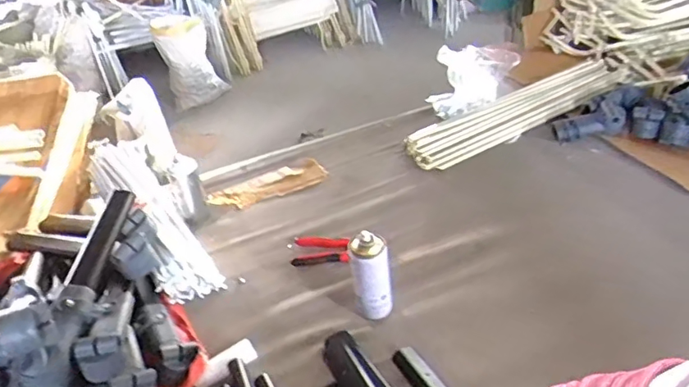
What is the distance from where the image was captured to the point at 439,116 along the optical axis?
153.0cm

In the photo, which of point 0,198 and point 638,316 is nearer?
point 638,316

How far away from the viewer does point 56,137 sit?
60.71 inches

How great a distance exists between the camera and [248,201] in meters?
1.310

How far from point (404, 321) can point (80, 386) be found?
1.813 ft

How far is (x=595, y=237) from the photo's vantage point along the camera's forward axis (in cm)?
107.3

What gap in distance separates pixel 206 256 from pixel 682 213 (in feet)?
3.250

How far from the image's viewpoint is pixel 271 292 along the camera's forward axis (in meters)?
1.083

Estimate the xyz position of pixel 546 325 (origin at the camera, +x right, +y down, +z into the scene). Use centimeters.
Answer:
(36.0, 23.6, 93.8)

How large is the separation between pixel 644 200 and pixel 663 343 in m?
0.362

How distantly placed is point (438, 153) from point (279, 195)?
424 millimetres

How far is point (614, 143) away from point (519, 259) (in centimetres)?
47.6

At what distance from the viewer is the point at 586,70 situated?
1.576 metres

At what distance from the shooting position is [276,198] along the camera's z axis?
1.308 m

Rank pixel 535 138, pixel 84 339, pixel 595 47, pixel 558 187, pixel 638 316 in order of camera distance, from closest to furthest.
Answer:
pixel 84 339 < pixel 638 316 < pixel 558 187 < pixel 535 138 < pixel 595 47

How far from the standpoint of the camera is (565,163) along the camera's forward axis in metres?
1.299

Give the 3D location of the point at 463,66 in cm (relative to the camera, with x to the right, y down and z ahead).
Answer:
(32.4, -34.6, 143.1)

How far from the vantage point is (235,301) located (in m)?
1.072

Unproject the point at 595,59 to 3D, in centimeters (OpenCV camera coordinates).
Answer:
(78.2, -41.7, 164.1)

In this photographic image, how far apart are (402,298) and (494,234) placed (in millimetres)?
259

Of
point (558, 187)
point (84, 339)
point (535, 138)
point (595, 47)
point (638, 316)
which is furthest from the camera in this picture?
point (595, 47)

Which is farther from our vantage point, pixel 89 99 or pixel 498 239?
pixel 89 99
